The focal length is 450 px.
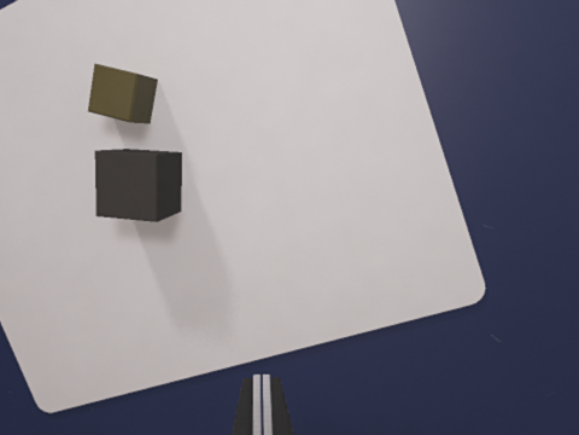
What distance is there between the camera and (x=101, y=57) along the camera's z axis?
0.280m

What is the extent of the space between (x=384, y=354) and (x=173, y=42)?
0.234m

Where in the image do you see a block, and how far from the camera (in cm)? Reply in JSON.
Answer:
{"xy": [138, 184], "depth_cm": 25.0}

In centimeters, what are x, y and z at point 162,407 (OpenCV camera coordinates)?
(-9.2, 13.7, 32.1)

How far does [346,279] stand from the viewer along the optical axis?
0.925ft

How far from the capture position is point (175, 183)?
275 millimetres

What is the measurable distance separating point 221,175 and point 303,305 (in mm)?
97

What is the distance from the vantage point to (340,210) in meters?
0.275

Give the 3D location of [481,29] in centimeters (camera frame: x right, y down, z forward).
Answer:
(10.4, -10.2, 25.0)

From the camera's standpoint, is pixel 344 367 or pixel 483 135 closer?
pixel 483 135

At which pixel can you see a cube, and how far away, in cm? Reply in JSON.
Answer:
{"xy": [122, 94], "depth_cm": 25.3}

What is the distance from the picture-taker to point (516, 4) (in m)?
0.245

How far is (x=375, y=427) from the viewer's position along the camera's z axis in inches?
11.79

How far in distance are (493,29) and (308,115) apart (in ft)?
0.357

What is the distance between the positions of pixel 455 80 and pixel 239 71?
0.405 ft

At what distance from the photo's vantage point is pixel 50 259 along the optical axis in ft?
1.019

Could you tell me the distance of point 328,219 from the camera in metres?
0.277
